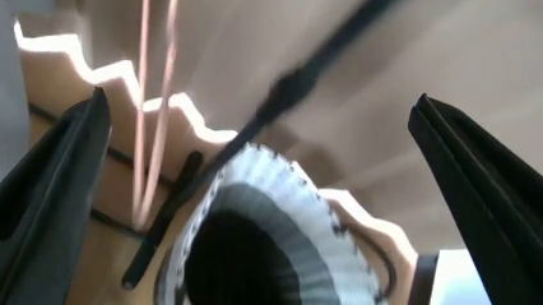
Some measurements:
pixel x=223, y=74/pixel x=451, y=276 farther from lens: pixel x=451, y=276
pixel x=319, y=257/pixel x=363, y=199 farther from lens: pixel x=363, y=199
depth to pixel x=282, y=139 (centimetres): 112.2
